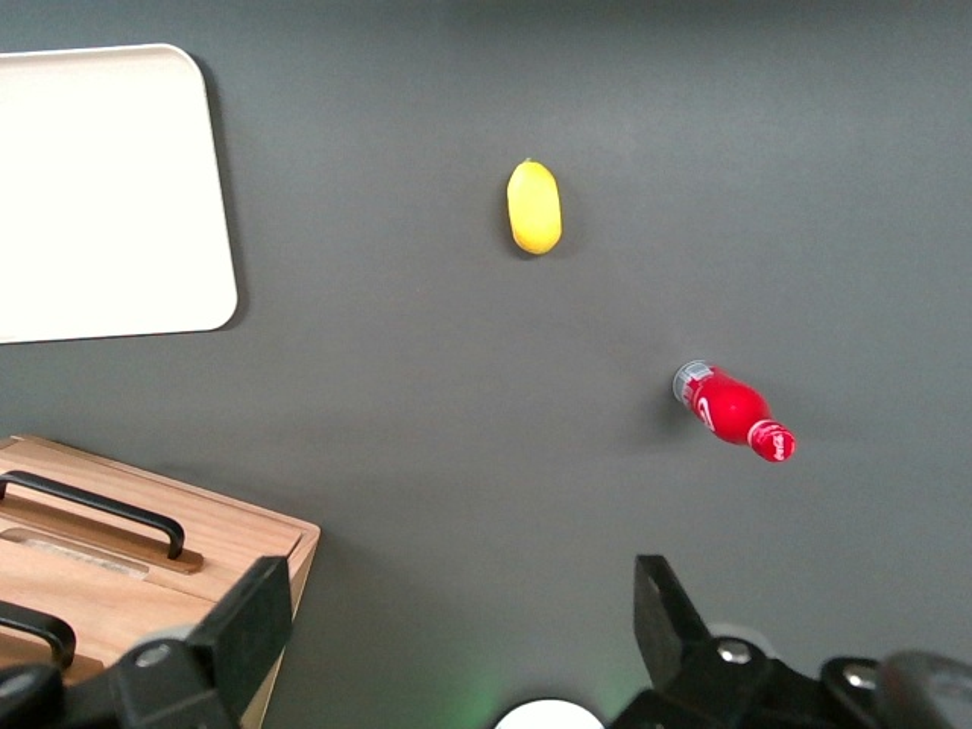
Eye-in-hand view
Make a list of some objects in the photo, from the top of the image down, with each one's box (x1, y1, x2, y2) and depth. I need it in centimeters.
1. white tray: [0, 44, 237, 342], 56.2 cm
2. yellow mango: [507, 159, 562, 255], 52.0 cm
3. red bottle: [673, 360, 796, 462], 47.9 cm
4. wooden drawer box: [0, 436, 320, 683], 44.7 cm

